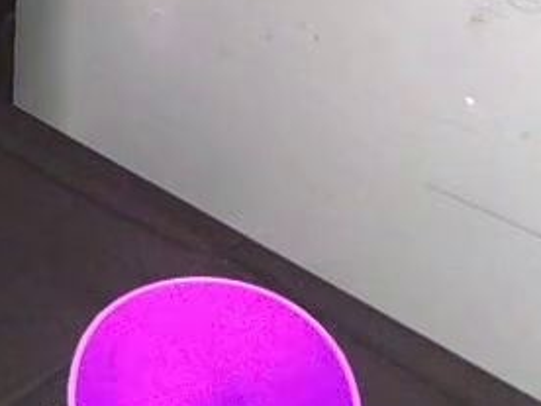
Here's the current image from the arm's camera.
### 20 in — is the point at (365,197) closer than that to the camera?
no

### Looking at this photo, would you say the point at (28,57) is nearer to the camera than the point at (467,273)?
no

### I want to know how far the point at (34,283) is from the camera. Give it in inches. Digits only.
17.3

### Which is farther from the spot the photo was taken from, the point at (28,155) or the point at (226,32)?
point at (226,32)

